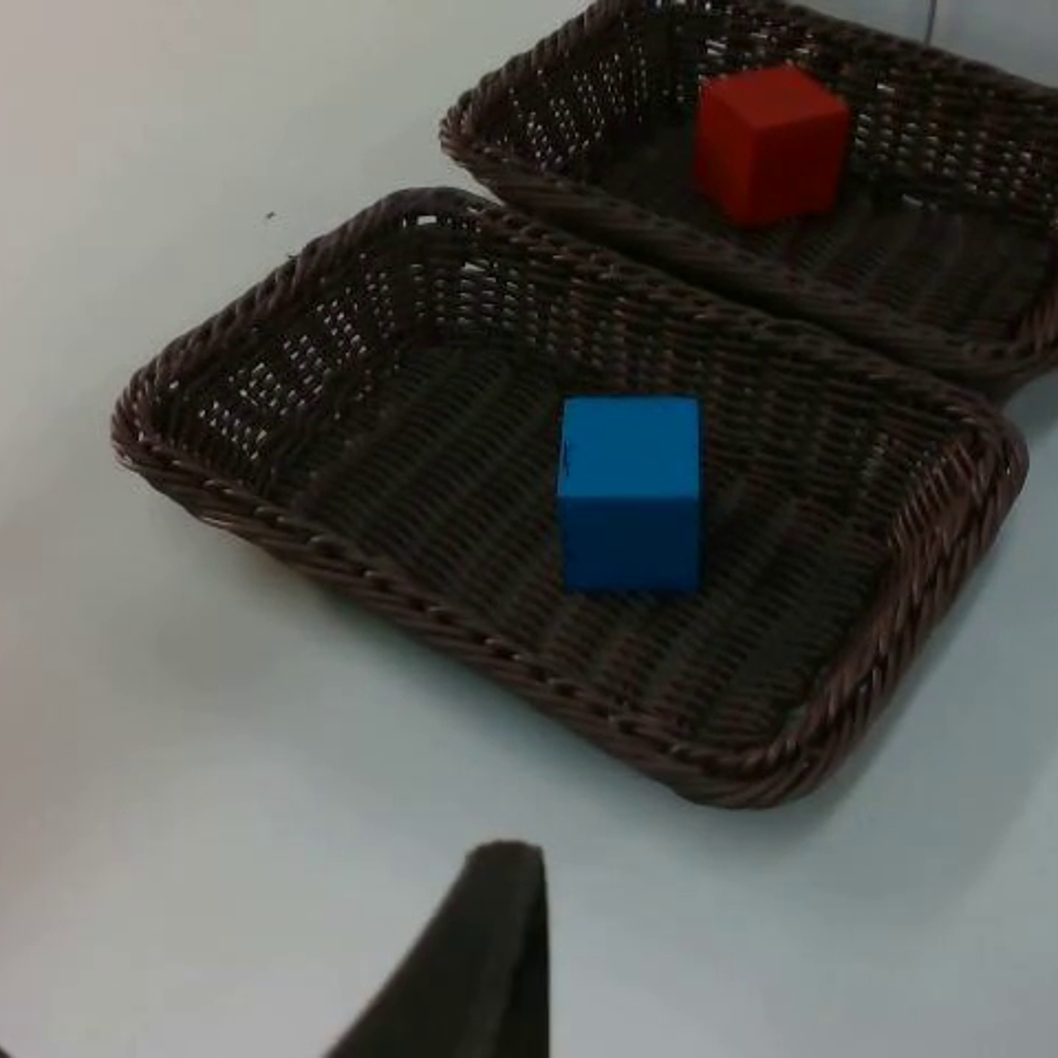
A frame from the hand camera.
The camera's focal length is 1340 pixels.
> Can you tell whether the blue cube is broader than 72 mm? Return JSON.
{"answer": false}
> Give the depth of the blue cube relative to the camera. Answer in mm. Return JSON.
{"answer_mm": 453}
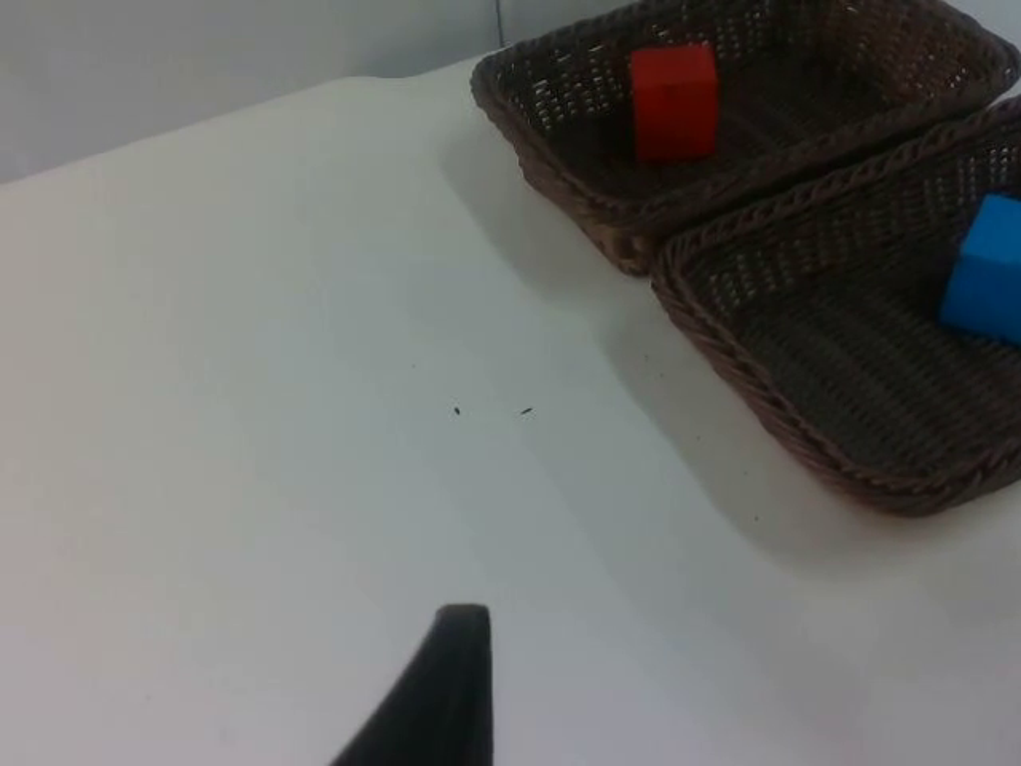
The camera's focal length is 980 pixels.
> Can you tell whether the red cube at [670, 101] is broader than 63 mm? Return JSON.
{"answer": false}
> Give the depth of the red cube at [670, 101] relative to the camera. Answer in mm. Return JSON.
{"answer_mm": 581}
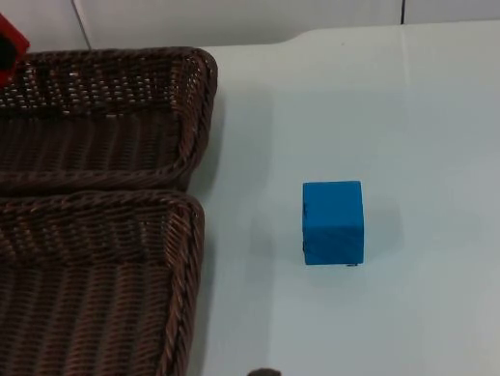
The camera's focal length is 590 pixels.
> Give the depth of the blue cube relative to the camera. Answer in mm. Return JSON.
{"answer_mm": 452}
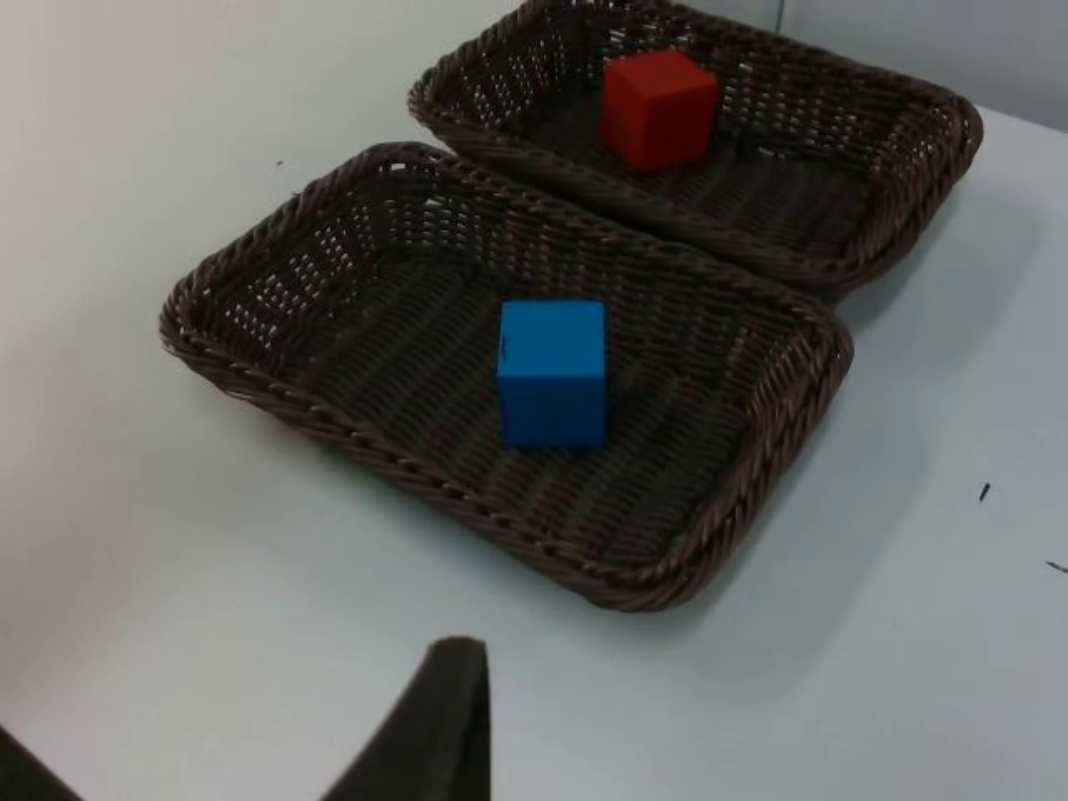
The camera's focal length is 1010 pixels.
> Give the depth of the blue cube at [554, 371] relative to the camera. Answer in mm. Return JSON.
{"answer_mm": 454}
